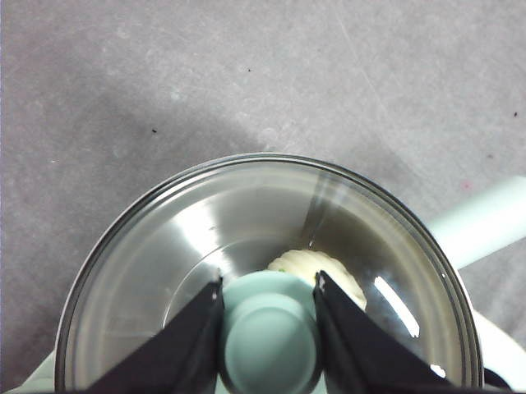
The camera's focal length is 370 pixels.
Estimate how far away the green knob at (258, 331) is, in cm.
10.1
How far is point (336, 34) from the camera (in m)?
0.360
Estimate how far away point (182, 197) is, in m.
0.163
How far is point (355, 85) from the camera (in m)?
0.344
